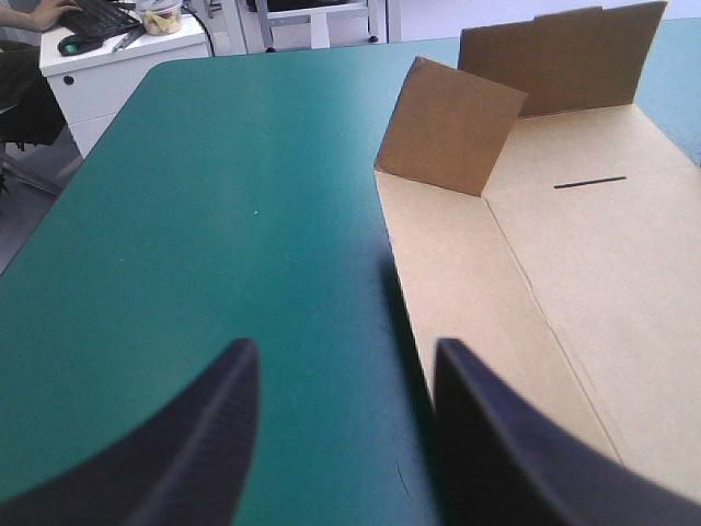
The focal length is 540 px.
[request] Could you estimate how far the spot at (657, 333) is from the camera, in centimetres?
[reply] 30.2cm
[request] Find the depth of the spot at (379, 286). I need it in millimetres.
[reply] 359mm
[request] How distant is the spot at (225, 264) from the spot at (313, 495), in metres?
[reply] 0.184m
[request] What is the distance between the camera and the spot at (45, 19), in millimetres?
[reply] 1487mm
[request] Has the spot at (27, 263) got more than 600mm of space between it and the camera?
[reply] no
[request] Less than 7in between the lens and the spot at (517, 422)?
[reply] yes
